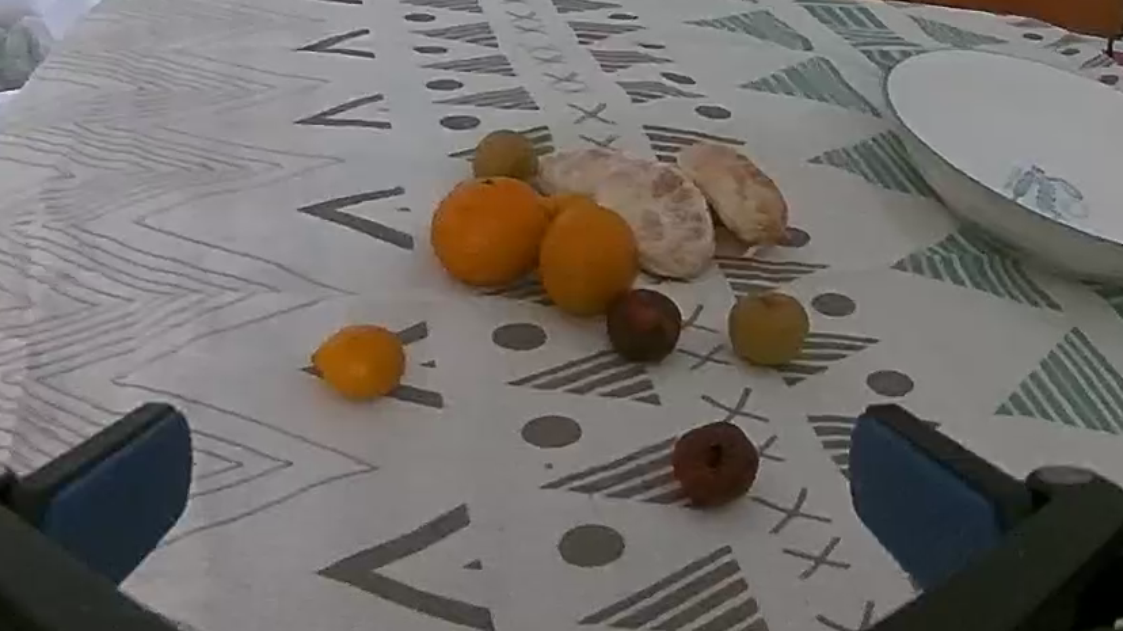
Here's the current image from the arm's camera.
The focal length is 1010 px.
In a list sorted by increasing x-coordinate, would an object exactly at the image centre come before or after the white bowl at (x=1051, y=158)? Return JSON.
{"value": "before"}
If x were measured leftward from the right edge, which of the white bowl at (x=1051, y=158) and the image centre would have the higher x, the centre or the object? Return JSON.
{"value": "the centre"}
